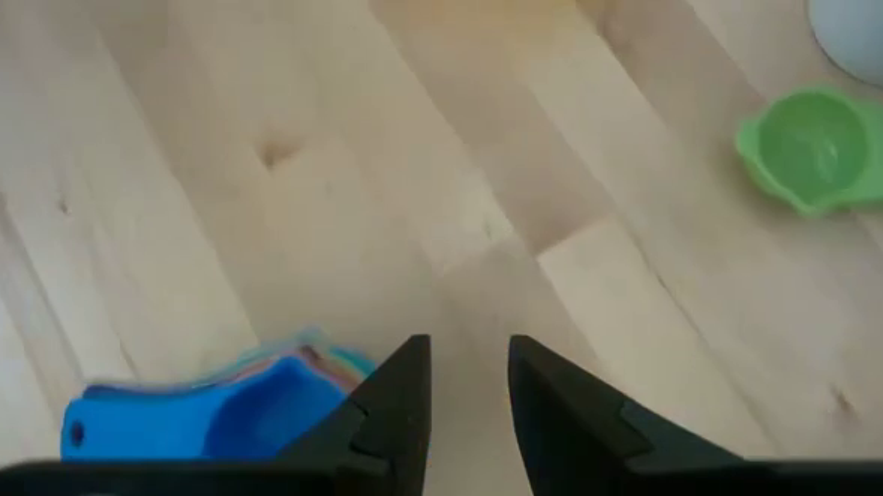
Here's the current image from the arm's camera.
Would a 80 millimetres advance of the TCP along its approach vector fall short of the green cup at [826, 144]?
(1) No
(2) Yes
(2) Yes

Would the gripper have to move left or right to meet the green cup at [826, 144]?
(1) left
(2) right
(2) right

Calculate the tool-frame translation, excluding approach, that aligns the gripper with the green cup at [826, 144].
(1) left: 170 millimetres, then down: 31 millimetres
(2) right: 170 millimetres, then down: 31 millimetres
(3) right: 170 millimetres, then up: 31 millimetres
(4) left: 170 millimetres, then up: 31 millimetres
(3) right: 170 millimetres, then up: 31 millimetres

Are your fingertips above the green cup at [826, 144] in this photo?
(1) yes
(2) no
(2) no

